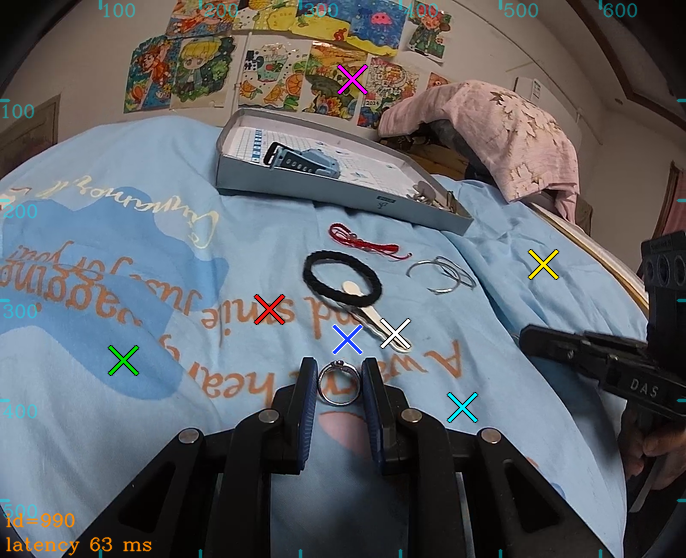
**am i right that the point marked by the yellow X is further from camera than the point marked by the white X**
Yes

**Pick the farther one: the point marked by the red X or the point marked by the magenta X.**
The point marked by the magenta X

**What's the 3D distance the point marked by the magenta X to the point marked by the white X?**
About 123.3 cm

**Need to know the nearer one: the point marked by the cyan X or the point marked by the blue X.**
The point marked by the cyan X

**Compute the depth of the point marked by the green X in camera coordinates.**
About 7.6 cm

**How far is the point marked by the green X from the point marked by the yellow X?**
About 41.5 cm

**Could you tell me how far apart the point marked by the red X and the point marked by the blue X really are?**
About 4.6 cm

